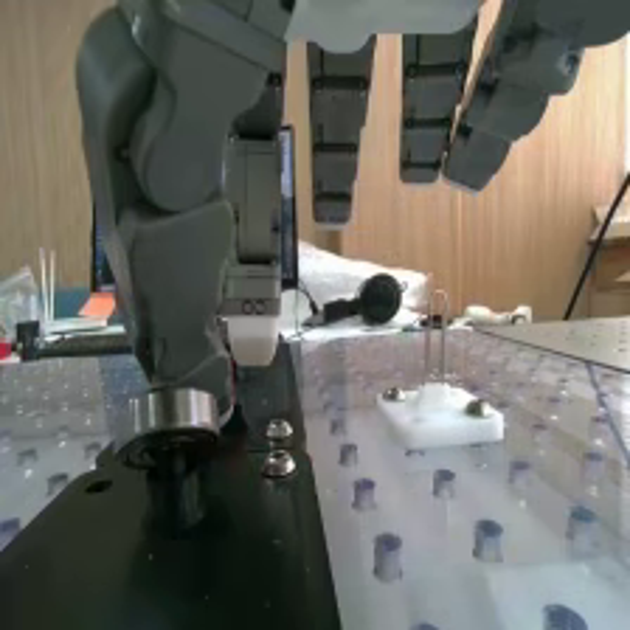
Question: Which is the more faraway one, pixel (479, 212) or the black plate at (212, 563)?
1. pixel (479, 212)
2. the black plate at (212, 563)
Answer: 1. pixel (479, 212)

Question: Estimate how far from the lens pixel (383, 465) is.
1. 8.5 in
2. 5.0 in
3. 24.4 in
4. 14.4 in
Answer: 2. 5.0 in

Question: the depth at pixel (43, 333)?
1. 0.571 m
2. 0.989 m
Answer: 2. 0.989 m

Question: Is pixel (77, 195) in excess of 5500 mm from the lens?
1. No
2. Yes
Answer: 1. No

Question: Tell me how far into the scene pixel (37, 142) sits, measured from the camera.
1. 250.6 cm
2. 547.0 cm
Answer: 1. 250.6 cm

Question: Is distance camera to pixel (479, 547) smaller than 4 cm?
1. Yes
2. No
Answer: 2. No

